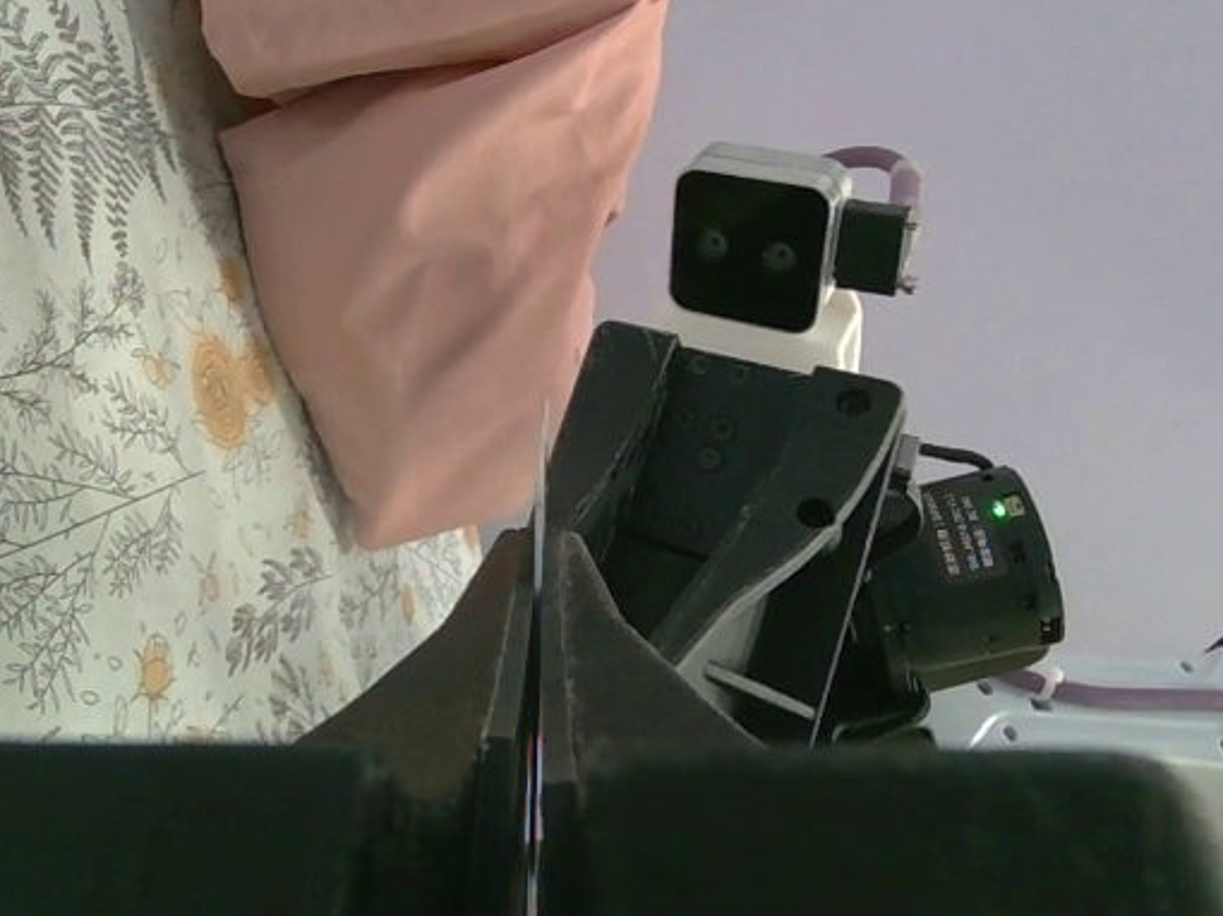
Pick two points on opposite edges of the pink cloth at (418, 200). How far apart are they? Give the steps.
Real size ≈ 16.0 cm
Opposite edges: (225, 147), (592, 249)
Size in pixels = sqrt((592 - 225)^2 + (249 - 147)^2) = 381 px
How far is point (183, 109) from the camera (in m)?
0.41
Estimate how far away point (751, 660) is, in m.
0.23
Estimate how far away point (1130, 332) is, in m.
0.76
